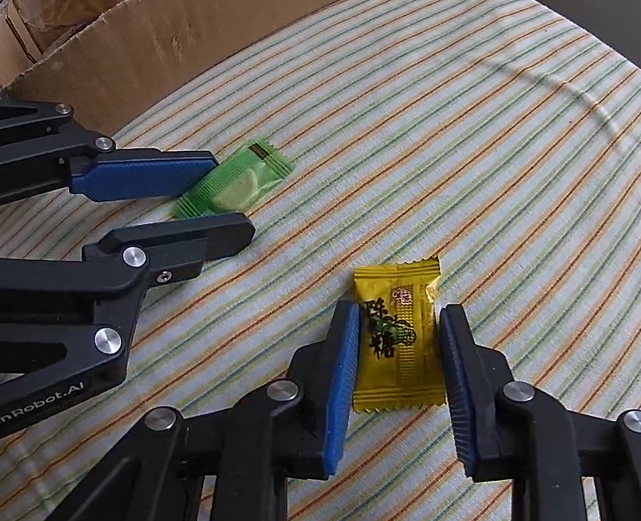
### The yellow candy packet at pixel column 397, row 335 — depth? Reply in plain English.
11.4 cm, roughly.

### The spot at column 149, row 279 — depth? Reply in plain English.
11.1 cm, roughly.

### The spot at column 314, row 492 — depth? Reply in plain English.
10.7 cm, roughly.

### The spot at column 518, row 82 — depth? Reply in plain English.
15.7 cm, roughly.

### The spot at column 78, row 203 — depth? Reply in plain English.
16.1 cm, roughly.

